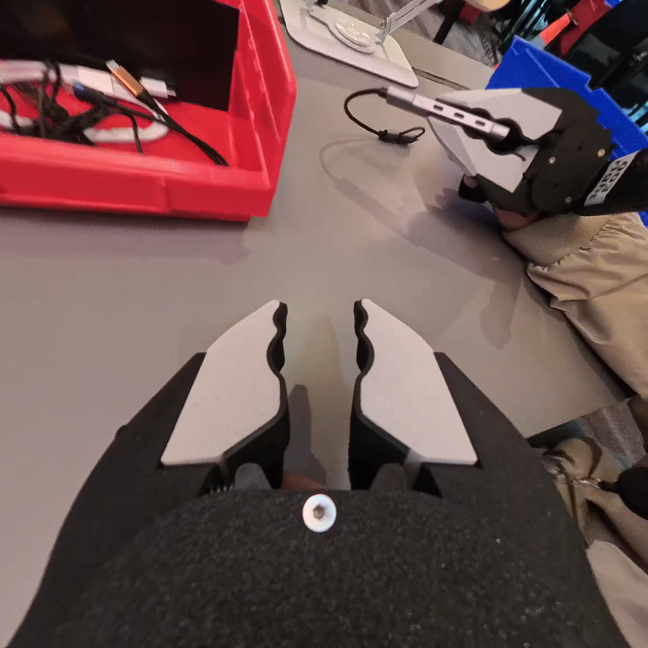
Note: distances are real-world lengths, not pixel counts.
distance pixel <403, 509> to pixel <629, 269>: 39.4cm
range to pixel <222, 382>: 8.1cm
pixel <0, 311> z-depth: 14.4cm
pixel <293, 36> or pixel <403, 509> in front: Pixel <403, 509>
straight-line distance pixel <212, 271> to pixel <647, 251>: 41.8cm
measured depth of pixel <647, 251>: 27.6cm
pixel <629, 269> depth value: 28.3cm
